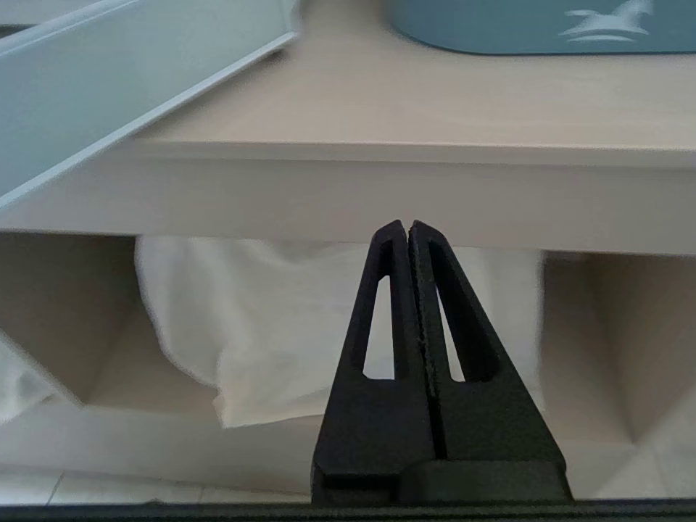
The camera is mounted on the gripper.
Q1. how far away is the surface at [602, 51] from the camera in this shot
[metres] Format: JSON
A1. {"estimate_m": 0.355}

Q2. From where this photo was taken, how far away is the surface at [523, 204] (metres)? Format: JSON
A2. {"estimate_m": 0.329}

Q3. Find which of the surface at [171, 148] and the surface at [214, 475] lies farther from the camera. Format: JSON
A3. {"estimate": "surface at [214, 475]"}

